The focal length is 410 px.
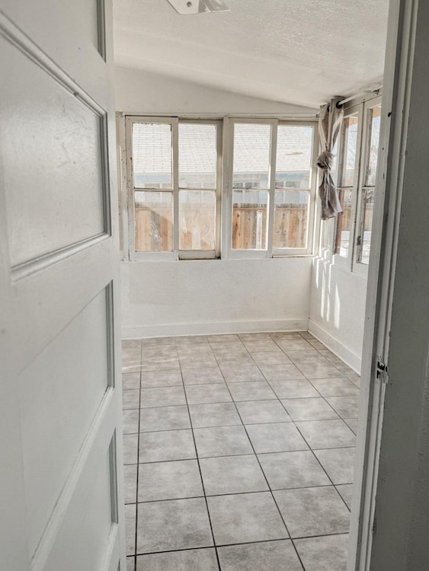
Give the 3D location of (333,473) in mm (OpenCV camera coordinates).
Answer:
(662, 1045, 2302)

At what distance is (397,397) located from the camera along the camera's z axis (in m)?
1.22

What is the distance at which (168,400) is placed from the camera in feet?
10.2

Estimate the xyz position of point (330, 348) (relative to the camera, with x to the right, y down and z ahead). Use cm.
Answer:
(116, 63, 414)

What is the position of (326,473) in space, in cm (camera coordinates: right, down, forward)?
(62, 105, 230)

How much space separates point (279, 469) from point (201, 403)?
89 cm

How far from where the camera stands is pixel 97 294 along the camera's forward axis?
88cm

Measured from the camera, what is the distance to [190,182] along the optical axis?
168 inches

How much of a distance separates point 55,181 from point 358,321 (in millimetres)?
3345

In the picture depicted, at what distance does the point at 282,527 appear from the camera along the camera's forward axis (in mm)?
1918

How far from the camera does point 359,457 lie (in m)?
1.39

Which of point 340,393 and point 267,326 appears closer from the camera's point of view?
point 340,393

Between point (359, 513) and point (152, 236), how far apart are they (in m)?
3.40

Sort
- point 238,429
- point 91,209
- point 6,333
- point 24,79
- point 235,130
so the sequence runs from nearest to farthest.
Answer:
point 6,333 < point 24,79 < point 91,209 < point 238,429 < point 235,130

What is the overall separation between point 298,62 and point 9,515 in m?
3.13

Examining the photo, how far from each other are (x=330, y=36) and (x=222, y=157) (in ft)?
6.60

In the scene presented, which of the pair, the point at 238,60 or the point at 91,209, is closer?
the point at 91,209

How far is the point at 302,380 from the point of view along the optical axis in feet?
11.4

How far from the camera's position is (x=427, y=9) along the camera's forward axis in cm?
102

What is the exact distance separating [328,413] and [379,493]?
1704 millimetres

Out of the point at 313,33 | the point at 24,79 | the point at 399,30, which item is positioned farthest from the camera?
the point at 313,33

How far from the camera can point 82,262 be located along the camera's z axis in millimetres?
757

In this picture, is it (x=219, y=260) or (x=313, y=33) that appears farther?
(x=219, y=260)
